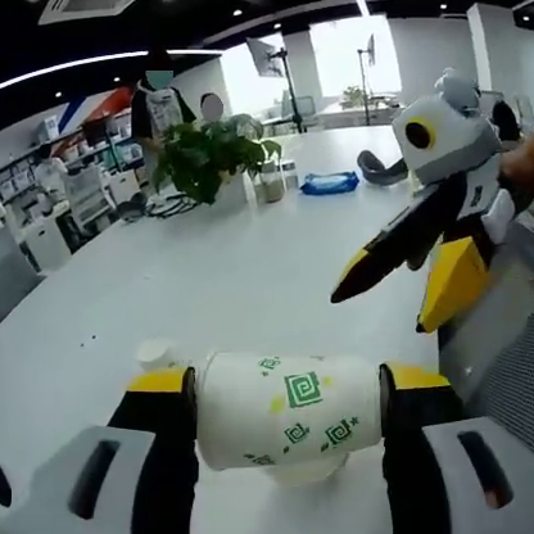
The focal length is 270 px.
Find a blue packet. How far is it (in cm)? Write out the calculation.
Location: (339, 182)
Opposite edges: (302, 184), (358, 182)
Size in pixels = √((358 - 302)² + (184 - 182)²) = 56 px
Real size ≈ 17.3 cm
Depth = focal length · real size / size in pixels = 270 · 17.3 / 56 = 83.4 cm
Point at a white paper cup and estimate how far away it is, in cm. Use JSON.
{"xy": [271, 411], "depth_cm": 9.3}
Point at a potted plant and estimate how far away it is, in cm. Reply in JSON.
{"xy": [203, 157], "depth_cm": 69.3}
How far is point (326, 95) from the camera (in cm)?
491.6
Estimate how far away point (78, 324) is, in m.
0.480
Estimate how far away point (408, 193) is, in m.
0.699
